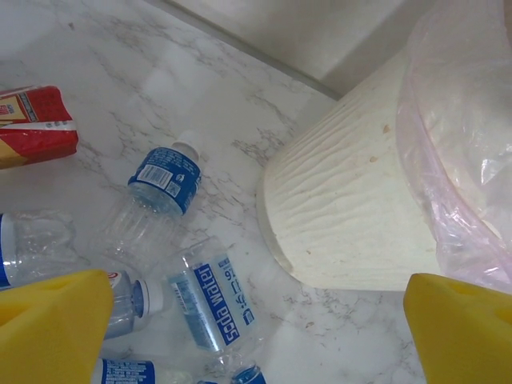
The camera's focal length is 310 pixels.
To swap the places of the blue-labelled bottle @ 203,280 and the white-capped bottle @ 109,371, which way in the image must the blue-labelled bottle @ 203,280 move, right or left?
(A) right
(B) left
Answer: (B)
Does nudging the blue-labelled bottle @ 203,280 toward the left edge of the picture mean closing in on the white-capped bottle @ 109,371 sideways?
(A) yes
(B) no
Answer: (A)
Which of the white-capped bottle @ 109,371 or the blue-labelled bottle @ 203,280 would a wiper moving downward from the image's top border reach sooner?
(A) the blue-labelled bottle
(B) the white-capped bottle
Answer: (A)
